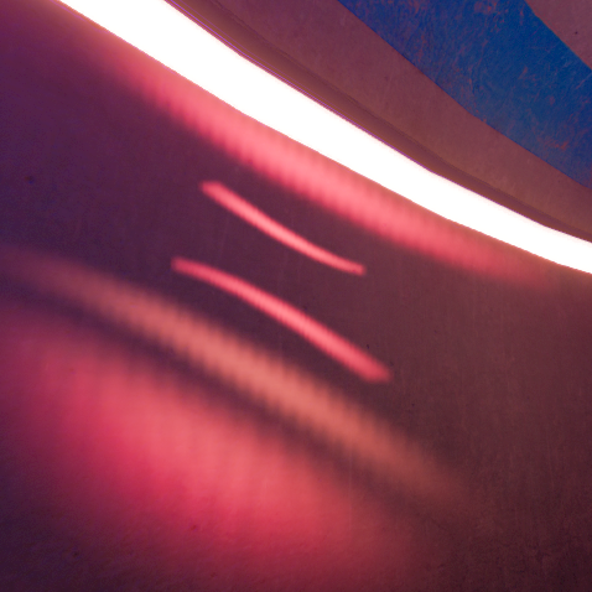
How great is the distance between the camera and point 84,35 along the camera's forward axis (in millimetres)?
2964

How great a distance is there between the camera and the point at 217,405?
11.9ft

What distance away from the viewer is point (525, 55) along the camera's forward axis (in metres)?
6.12

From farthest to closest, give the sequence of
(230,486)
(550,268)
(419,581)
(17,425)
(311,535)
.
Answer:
1. (550,268)
2. (419,581)
3. (311,535)
4. (230,486)
5. (17,425)

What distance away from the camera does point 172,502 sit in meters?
3.25

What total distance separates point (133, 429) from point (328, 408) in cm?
214

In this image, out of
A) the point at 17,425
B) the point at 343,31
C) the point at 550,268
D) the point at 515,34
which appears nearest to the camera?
the point at 17,425

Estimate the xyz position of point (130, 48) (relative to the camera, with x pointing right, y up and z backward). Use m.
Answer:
(-1.43, 2.14, -3.22)

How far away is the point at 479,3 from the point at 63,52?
5.42 metres

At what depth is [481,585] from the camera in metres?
5.80

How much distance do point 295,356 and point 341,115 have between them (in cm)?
345

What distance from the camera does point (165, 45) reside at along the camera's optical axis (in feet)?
12.7

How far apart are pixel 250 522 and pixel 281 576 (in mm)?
634

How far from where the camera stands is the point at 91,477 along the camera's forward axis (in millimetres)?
2835

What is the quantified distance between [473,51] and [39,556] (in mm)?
7534

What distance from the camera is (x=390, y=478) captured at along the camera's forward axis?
4975 millimetres

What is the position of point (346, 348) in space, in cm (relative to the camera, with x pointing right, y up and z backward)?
(58, -60, -475)

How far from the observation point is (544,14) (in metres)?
5.70

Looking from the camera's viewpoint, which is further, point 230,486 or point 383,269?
point 383,269

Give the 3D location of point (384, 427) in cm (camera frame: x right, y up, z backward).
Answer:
(107, -159, -502)

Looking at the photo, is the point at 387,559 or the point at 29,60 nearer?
the point at 29,60

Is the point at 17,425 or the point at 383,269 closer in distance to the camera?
the point at 17,425

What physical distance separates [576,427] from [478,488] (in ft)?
10.8
